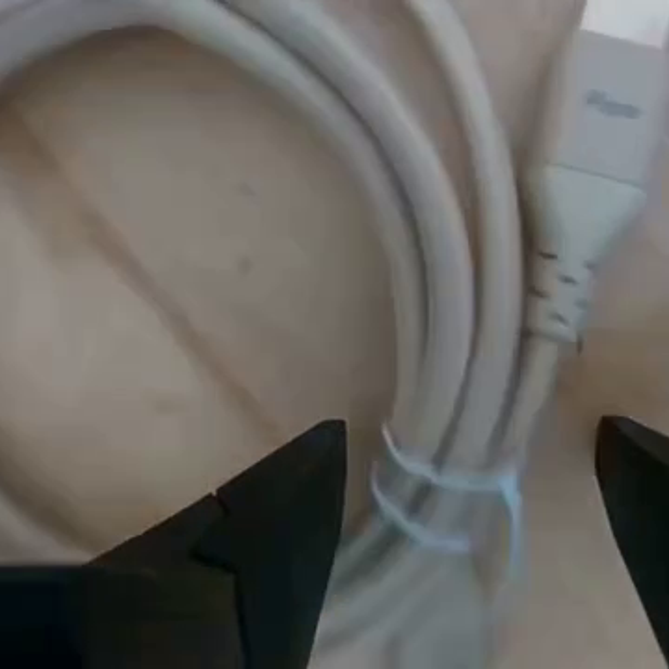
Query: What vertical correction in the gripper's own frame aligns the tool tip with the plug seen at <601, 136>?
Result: up 5.2 cm
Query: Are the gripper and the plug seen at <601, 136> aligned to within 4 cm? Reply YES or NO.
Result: NO
